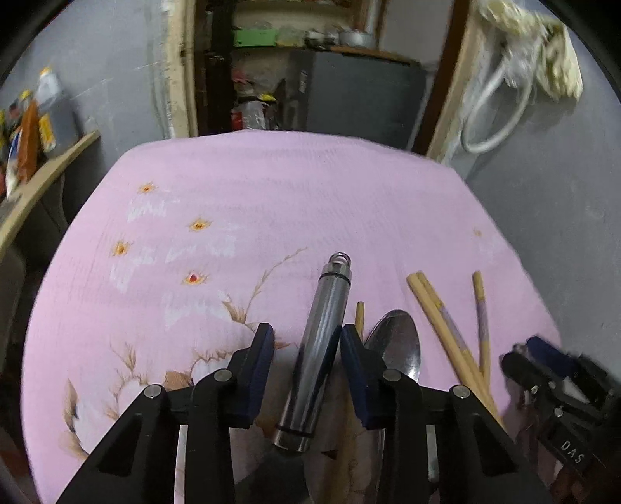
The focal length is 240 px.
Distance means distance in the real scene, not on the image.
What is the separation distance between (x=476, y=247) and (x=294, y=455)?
22.8cm

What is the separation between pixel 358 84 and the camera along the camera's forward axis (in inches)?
25.99

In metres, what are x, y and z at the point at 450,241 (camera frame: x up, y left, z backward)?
(0.027, -0.131, -0.188)

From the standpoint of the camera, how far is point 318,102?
70.5 cm

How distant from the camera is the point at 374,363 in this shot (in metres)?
0.086

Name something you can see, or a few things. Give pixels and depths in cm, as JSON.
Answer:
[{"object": "tabletop", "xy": [311, 202], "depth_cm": 18.6}, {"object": "large spoon", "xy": [396, 349], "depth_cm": 10.3}]

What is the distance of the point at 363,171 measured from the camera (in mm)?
223

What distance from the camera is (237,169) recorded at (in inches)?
7.80

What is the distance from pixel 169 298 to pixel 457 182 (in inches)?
13.54

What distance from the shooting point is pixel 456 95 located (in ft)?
1.361

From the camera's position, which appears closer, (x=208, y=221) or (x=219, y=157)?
(x=208, y=221)

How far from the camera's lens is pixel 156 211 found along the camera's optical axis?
16.0 centimetres

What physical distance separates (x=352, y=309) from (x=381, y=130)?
96.3 cm

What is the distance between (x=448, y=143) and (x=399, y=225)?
572 mm

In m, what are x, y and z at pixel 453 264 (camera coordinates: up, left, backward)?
(0.005, -0.121, -0.171)

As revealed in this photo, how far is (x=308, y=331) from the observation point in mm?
117

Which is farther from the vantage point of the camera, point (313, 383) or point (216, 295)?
point (216, 295)

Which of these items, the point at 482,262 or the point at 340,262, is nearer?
the point at 340,262
